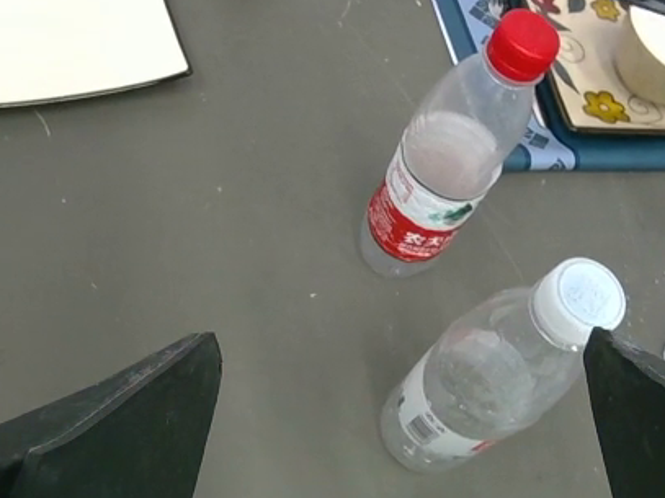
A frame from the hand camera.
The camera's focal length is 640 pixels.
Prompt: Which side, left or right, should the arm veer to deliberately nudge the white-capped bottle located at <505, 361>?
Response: Right

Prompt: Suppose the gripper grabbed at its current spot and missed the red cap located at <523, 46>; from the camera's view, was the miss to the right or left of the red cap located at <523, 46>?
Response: Left

